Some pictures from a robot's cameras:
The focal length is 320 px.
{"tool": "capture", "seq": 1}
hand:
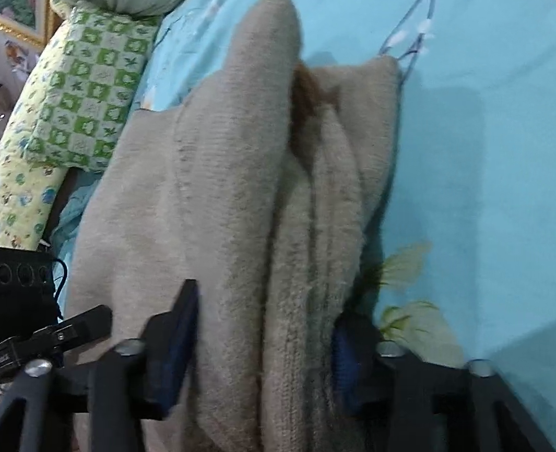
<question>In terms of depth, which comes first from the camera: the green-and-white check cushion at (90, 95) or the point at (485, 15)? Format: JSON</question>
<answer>{"answer": "point at (485, 15)"}</answer>
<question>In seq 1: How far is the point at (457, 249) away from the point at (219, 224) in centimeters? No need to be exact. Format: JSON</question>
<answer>{"answer_cm": 8}</answer>
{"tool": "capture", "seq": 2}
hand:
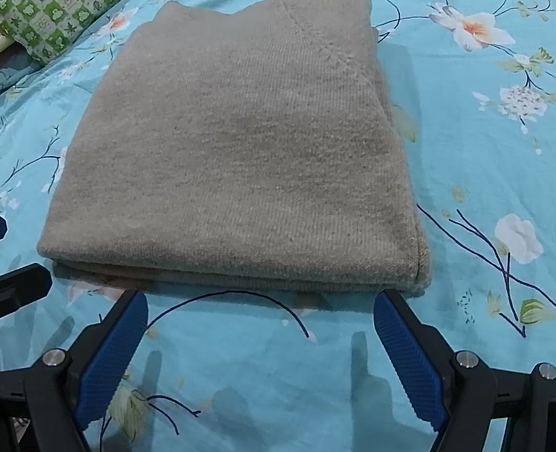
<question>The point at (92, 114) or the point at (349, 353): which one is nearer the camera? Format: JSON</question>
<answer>{"answer": "point at (349, 353)"}</answer>
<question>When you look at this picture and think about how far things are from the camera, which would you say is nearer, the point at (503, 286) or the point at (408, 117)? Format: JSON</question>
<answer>{"answer": "point at (503, 286)"}</answer>
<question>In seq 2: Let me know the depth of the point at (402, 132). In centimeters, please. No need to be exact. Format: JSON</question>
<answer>{"answer_cm": 20}</answer>
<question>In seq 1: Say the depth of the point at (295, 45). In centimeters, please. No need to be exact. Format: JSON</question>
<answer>{"answer_cm": 11}</answer>
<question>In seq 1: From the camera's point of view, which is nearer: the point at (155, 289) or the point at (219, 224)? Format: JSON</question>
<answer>{"answer": "point at (219, 224)"}</answer>
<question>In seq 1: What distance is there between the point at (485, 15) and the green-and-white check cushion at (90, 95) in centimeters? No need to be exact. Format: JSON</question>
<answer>{"answer_cm": 62}</answer>
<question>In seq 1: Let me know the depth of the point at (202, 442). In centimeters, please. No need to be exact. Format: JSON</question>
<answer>{"answer_cm": 8}</answer>
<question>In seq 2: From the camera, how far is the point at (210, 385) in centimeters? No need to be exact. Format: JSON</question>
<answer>{"answer_cm": 13}</answer>
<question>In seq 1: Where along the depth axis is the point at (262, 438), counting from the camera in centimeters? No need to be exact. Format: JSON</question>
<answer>{"answer_cm": 8}</answer>
